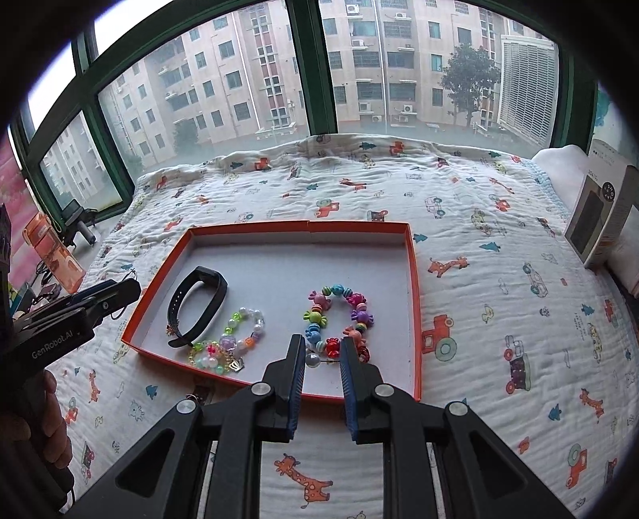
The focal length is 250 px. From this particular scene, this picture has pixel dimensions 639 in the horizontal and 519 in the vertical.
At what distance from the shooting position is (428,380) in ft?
0.568

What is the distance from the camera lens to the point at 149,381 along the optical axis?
0.198m

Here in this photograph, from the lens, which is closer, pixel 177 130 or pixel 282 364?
pixel 282 364

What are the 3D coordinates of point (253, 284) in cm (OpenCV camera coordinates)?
(-7.6, 0.9, 26.8)

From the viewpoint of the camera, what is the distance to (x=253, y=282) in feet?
0.883

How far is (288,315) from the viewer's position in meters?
0.234

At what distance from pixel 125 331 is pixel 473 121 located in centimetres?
70.6

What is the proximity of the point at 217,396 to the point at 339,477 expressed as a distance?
0.124 meters

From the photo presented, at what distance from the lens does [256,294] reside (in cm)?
25.8

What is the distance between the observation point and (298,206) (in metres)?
0.356

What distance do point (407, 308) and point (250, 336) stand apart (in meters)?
0.150

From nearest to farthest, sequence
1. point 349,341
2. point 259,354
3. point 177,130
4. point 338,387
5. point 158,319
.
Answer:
point 349,341 → point 338,387 → point 259,354 → point 158,319 → point 177,130

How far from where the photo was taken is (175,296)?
9.93 inches

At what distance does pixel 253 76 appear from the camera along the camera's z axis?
1.192ft

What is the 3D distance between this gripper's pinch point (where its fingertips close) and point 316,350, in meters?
0.079

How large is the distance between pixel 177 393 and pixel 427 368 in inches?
9.10

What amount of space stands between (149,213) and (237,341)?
0.447 m

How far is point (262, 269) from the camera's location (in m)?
0.281

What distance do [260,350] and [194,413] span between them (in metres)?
0.154

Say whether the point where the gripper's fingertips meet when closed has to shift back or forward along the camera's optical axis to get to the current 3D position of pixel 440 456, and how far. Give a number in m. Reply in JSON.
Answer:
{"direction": "back", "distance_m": 0.073}

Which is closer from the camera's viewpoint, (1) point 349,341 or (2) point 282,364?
(2) point 282,364

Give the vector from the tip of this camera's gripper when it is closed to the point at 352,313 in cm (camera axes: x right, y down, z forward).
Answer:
(2.7, -0.4, 8.4)

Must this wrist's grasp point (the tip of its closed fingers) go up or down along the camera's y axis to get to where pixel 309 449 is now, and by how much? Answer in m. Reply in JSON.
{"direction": "down", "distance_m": 0.093}

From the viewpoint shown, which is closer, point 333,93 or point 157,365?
point 157,365

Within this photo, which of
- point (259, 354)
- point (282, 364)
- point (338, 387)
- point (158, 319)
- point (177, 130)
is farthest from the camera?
point (177, 130)

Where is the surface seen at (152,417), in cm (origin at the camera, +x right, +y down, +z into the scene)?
(-16.7, 14.0, 17.0)

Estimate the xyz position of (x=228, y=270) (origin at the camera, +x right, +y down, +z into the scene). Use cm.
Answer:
(-11.4, -0.7, 28.8)
